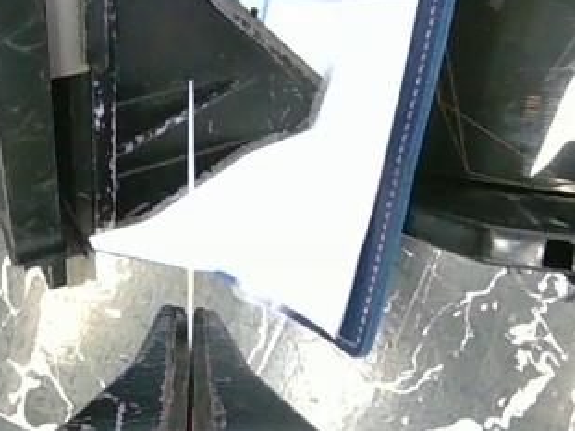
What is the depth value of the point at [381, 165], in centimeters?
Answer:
18.9 cm
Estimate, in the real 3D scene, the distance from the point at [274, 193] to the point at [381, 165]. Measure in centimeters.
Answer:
4.4 cm
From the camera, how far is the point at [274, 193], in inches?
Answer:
8.7 in
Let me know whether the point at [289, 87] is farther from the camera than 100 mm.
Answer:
yes
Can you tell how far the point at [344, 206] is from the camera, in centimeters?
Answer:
19.7 cm
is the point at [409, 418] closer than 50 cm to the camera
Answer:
yes
